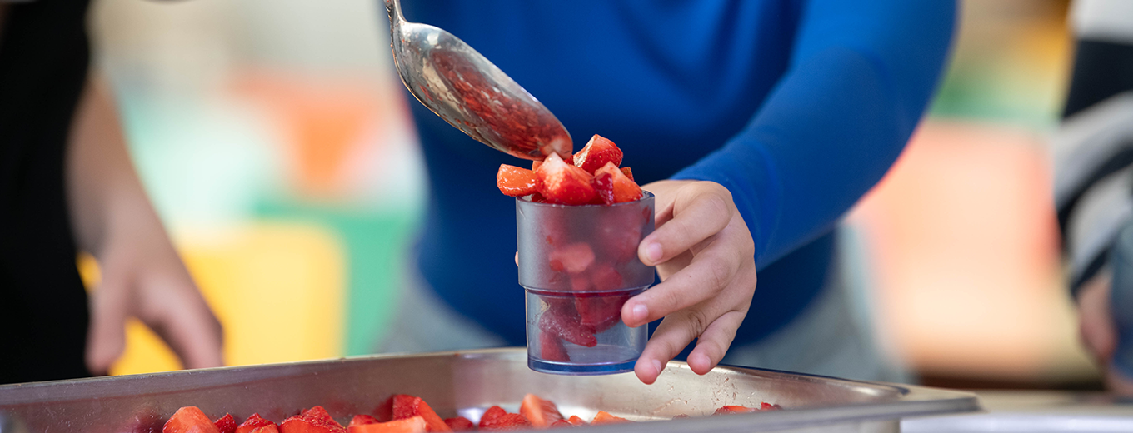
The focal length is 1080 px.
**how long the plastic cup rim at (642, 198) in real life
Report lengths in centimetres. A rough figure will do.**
7 cm

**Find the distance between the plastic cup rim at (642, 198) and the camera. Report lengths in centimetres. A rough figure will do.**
56 cm

